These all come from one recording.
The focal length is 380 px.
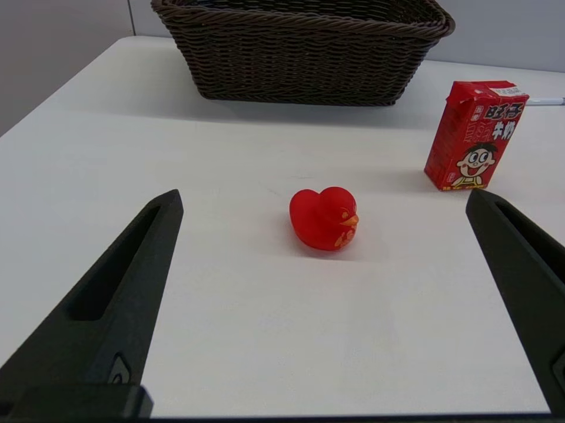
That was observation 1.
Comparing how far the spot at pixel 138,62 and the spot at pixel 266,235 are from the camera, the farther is the spot at pixel 138,62.
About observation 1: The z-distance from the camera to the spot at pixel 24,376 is 6.3cm.
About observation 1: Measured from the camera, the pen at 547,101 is 48.2cm away.
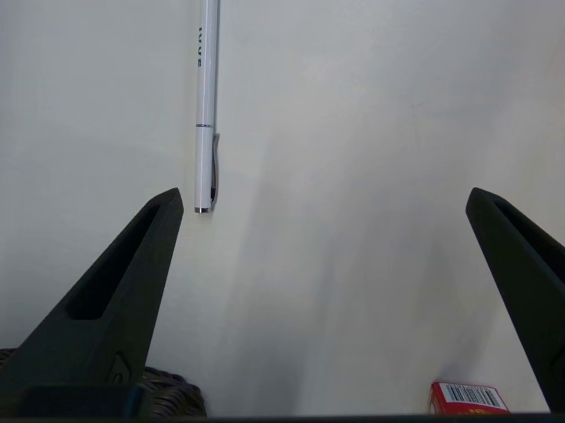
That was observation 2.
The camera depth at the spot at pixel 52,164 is 23.4cm.
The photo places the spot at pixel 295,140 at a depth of 20.4cm.
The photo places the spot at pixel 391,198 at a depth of 19.6cm.
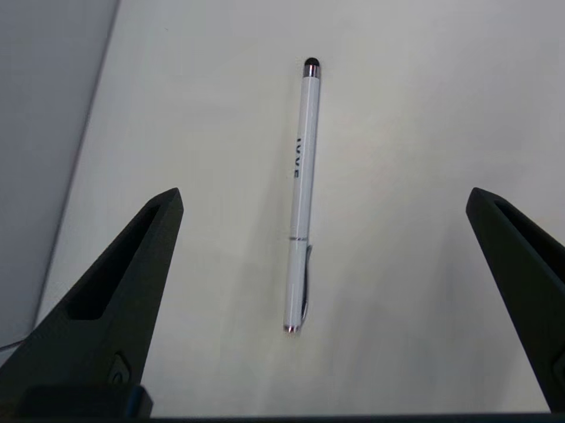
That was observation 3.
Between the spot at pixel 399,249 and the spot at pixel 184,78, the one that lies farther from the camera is the spot at pixel 184,78.
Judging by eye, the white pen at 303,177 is 19.5cm from the camera.
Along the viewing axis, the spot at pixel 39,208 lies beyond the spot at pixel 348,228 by 3.1cm.
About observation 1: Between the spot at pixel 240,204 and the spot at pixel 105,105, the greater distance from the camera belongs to the spot at pixel 105,105.
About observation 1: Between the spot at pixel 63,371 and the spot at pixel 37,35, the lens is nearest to the spot at pixel 63,371.
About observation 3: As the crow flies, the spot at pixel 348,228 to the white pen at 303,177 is 3.5cm.
